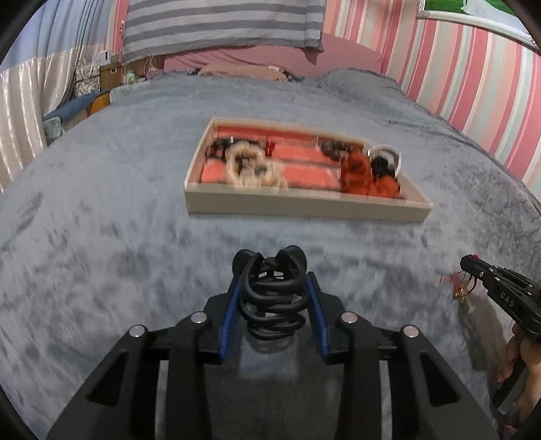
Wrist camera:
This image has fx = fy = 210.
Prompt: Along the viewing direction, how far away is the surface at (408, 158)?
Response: Around 19.1 in

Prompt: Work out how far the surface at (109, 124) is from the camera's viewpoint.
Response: Around 16.0 in

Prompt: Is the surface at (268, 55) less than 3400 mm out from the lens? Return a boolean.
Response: True

